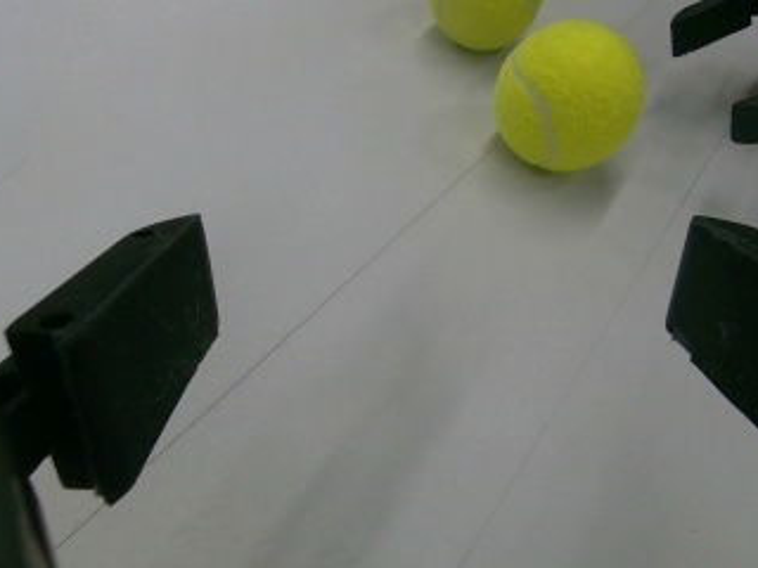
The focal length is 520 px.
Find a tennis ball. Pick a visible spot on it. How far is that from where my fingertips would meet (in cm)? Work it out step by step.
Where the fingertips would meet: at (432, 261), depth ≈ 10.8 cm
Tennis ball: at (567, 88), depth ≈ 21.0 cm
Forward = object depth − fingertip depth = 21.0 − 10.8 = 10.2 cm
Right of the fingertips ≈ 6.0 cm
Down from the fingertips ≈ -7.6 cm
Distance = √(forward² + right² + down²) = √(10.2² + 6.0² + (-7.6)²) = 14.1 cm
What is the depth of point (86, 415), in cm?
6.4
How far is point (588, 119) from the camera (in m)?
0.214
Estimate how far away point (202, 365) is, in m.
0.175
